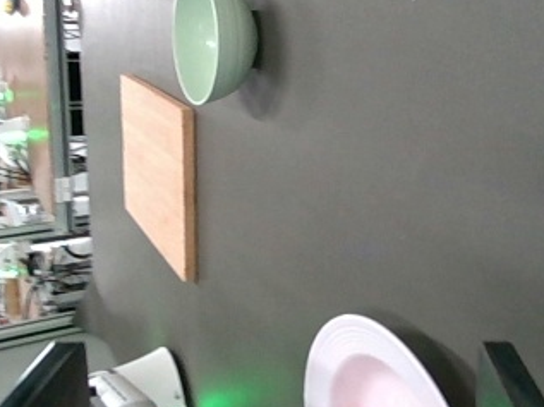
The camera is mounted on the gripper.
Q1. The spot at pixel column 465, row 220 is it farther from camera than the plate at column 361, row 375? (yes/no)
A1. no

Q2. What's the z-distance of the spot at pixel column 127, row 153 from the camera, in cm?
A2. approx. 113.3 centimeters

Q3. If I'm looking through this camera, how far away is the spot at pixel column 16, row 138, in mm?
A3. approx. 2665 millimeters

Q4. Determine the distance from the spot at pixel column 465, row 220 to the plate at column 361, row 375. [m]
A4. approx. 0.171 meters

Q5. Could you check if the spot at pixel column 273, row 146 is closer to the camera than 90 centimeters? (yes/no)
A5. yes

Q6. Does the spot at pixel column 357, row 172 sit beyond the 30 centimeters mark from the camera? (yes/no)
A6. yes

